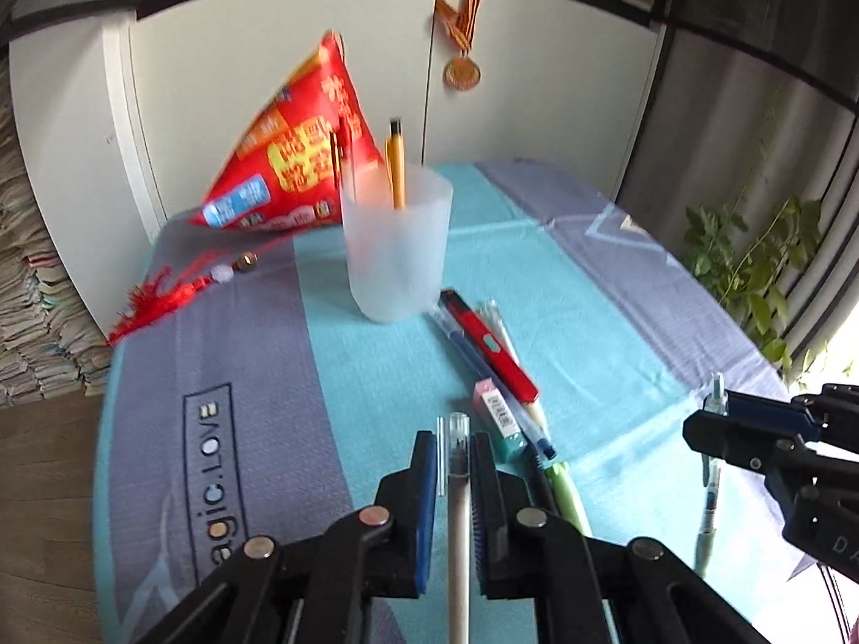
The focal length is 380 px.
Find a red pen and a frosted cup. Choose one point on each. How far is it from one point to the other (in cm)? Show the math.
Red pen: pixel (492, 348), depth ≈ 24.7 cm
Frosted cup: pixel (394, 243), depth ≈ 22.0 cm
Offset across the image ≈ 8.8 cm
Depth offset = 24.7 - 22.0 = 2.7 cm
Total distance = sqrt(offset across the image^2 + depth offset^2) = sqrt(8.8^2 + 2.7^2) = 9.2 cm
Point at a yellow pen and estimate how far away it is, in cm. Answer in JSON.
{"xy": [396, 164], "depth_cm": 23.6}
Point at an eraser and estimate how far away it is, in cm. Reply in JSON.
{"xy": [497, 416], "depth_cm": 20.7}
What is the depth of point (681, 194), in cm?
72.8
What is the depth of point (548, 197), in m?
0.435
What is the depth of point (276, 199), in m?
0.270
